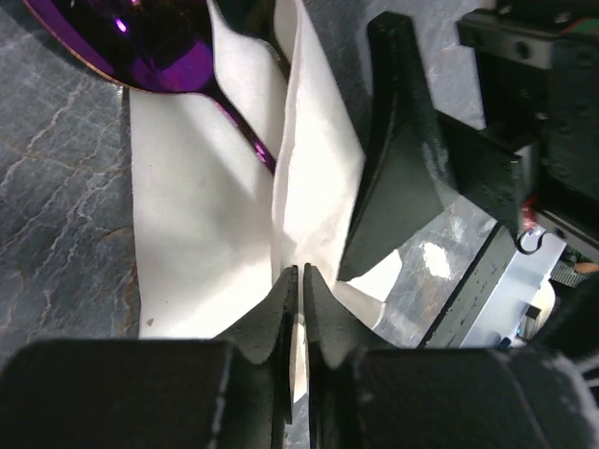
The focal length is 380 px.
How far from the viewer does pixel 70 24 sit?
0.086 metres

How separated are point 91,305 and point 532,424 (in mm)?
121

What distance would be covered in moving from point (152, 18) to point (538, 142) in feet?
0.442

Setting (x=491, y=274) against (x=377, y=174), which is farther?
(x=491, y=274)

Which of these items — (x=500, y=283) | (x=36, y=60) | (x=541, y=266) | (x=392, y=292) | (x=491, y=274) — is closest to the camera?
(x=36, y=60)

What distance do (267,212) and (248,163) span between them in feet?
0.076

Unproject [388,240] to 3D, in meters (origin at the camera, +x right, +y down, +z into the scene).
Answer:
(0.045, 0.008, 0.191)

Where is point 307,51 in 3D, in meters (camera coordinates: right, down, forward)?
(0.003, -0.062, 0.134)

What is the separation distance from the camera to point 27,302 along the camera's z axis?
0.339 ft

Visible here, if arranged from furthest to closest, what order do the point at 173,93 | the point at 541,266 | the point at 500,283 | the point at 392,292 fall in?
the point at 541,266 > the point at 500,283 > the point at 392,292 > the point at 173,93

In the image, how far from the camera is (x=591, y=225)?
5.58 inches

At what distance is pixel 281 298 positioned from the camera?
0.362 ft

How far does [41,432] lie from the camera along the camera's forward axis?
30 millimetres

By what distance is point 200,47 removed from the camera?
110 mm

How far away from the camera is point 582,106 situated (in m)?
0.099

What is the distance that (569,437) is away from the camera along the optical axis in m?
0.029

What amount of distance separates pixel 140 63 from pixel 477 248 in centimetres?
38.0

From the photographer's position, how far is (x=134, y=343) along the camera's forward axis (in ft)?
0.116

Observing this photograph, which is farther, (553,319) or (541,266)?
(541,266)

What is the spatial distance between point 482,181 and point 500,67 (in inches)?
2.02

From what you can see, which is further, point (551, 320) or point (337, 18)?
point (337, 18)

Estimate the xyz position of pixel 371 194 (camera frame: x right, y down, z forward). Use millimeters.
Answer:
(32, -14, 169)

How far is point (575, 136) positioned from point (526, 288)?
2.359 feet
